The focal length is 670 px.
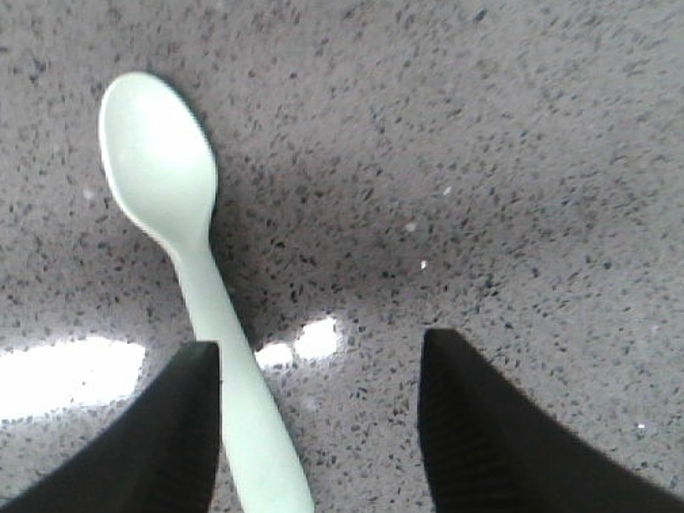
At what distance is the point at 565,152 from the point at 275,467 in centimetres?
15.1

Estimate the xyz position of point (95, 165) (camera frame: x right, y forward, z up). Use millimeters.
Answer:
(-81, 219, 30)

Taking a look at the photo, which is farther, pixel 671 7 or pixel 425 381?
pixel 671 7

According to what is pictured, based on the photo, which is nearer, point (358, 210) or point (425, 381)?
point (425, 381)

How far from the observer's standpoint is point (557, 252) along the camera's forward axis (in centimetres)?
25.0

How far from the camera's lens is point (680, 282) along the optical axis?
10.19 inches

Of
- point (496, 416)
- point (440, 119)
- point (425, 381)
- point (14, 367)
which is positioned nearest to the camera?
point (496, 416)

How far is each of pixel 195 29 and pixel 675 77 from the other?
0.177 m

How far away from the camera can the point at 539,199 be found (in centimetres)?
24.7

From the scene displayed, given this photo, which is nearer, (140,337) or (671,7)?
(140,337)

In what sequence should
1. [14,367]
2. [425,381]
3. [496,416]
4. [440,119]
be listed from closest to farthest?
[496,416], [425,381], [14,367], [440,119]

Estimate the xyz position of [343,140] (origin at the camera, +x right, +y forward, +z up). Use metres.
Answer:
(0.000, 0.233, 0.041)

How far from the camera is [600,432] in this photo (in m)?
0.256

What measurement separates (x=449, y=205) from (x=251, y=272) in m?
0.074

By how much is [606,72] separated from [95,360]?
0.207 m

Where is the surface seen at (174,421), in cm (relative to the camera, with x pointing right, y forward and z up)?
(-2.2, 8.9, -2.1)

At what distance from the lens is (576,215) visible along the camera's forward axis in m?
0.250

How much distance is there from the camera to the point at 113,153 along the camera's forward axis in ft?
0.694

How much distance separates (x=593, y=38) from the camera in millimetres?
248

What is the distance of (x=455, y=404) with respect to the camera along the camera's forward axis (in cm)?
10.2

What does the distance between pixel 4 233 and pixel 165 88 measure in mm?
70

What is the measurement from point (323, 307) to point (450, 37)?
106 mm

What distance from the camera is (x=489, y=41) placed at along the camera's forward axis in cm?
24.1
